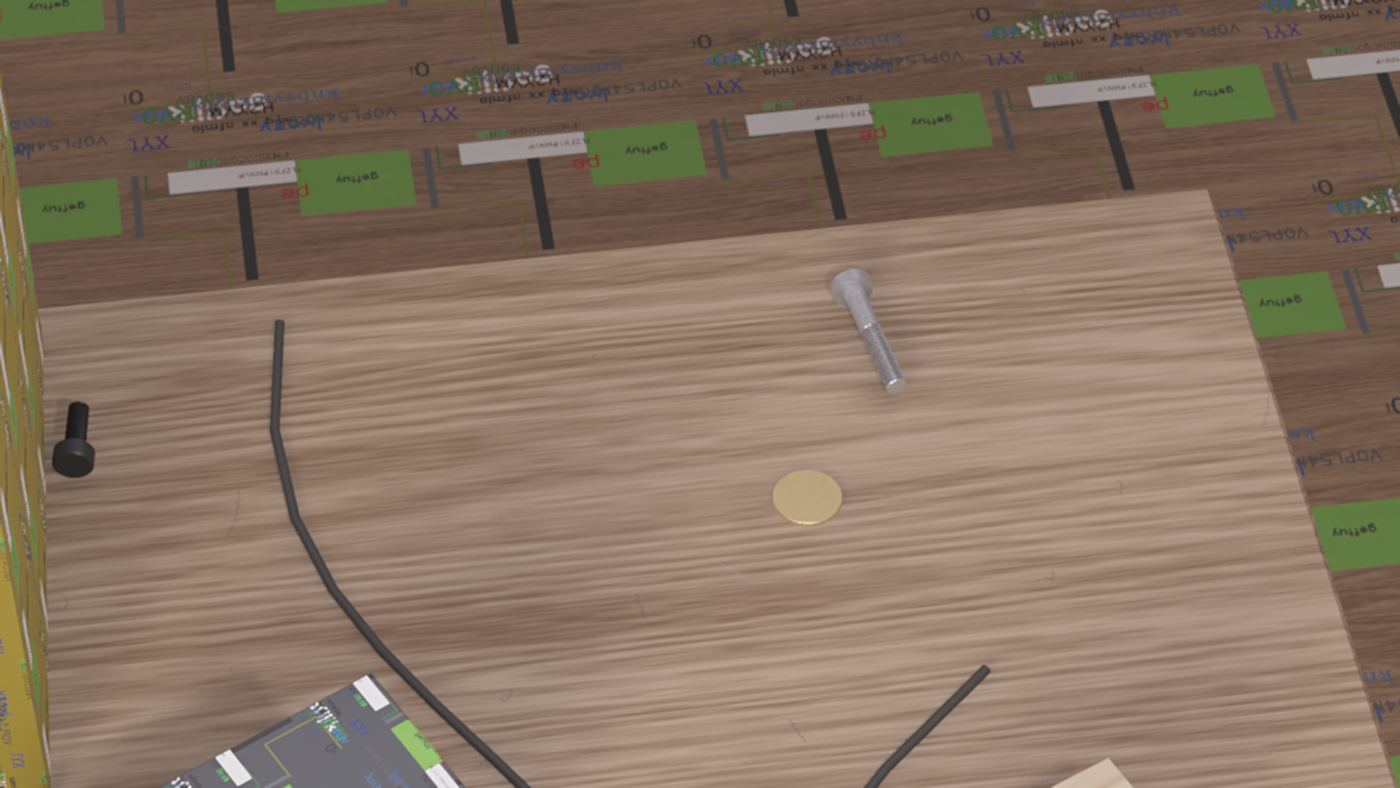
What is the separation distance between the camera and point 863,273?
5.256 ft

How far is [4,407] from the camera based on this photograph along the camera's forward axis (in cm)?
139.4

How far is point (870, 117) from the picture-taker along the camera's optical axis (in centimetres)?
274.3

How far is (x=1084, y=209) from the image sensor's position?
5.393 ft

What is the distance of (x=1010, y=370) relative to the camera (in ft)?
5.215

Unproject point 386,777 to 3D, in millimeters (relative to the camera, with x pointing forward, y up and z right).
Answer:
(1349, -120, -98)

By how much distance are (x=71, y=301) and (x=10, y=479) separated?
125.2cm

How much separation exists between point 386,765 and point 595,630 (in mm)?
171

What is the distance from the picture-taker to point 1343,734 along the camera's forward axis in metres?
1.481

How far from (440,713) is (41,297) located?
120.9 cm

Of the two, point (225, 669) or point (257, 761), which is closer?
point (257, 761)

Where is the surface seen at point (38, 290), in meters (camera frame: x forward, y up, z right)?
(2.639, 0.063, -0.405)

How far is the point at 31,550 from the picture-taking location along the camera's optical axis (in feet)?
4.788

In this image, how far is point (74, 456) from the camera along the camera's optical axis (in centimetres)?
154.1

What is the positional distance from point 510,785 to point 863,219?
1.256 metres

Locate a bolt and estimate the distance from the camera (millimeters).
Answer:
(855,298), 1597 millimeters

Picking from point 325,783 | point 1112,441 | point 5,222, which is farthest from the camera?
point 1112,441

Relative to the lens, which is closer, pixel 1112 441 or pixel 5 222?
pixel 5 222
